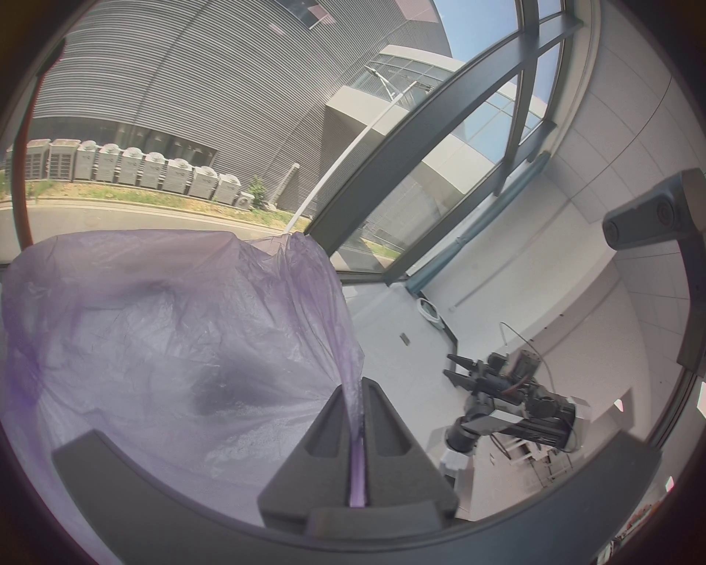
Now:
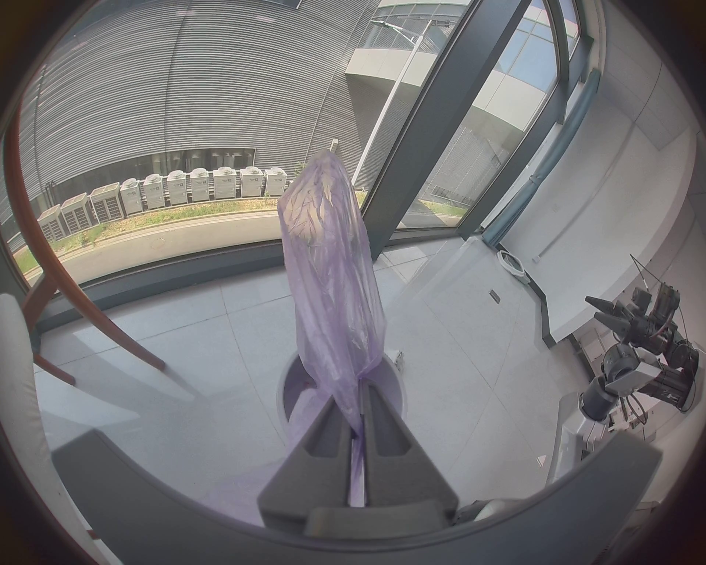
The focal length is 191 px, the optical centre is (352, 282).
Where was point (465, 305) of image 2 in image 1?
[373, 346]
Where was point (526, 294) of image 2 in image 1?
[439, 338]
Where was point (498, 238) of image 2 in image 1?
[419, 286]
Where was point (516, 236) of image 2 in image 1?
[435, 287]
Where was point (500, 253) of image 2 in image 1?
[419, 300]
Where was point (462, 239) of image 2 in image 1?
[385, 285]
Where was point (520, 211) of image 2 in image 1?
[442, 266]
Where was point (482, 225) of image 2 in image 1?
[407, 273]
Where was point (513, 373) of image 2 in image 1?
[413, 408]
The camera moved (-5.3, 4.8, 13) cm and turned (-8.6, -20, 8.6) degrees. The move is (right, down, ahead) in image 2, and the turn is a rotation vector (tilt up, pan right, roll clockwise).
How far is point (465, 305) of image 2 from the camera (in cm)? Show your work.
Match in image 1: (373, 346)
Lens distortion: too large to triangulate
Estimated depth ≈ 102.3 cm
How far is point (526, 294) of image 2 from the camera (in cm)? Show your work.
Match in image 1: (439, 338)
Lens distortion: too large to triangulate
Estimated depth ≈ 174.1 cm
